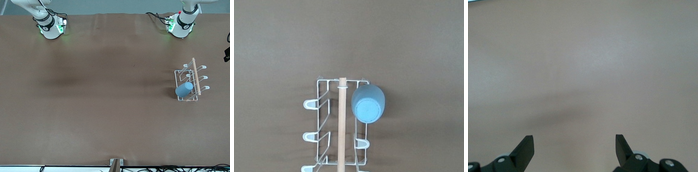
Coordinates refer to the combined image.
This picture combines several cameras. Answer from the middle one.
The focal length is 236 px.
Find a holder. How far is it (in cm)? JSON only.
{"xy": [339, 137], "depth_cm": 45.6}
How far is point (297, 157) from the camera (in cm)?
64.6
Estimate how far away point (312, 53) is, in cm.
60.1
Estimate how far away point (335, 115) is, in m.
0.623
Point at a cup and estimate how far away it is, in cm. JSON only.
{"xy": [368, 103], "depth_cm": 45.5}
